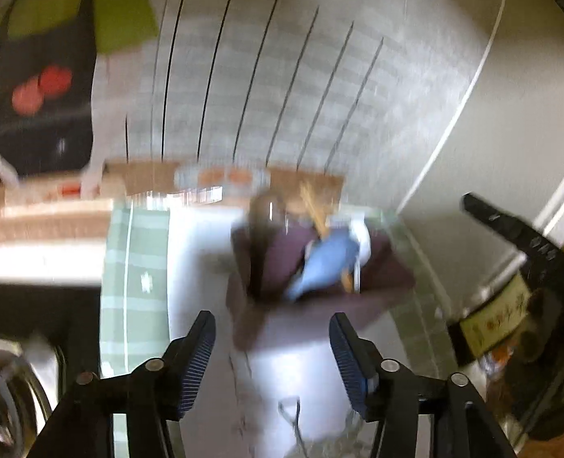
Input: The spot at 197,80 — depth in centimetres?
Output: 19.8 cm, roughly.
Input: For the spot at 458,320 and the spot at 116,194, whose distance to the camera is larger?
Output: My answer is the spot at 458,320.
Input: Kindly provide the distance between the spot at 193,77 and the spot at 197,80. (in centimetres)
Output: approx 0.6 cm
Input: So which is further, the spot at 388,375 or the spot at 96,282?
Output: I'd go with the spot at 96,282.
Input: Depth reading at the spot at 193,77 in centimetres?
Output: I'd estimate 19.4 cm.
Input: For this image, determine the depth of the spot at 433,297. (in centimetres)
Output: Close to 31.9 cm.
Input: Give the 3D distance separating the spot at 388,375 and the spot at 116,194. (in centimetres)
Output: 31.4 cm
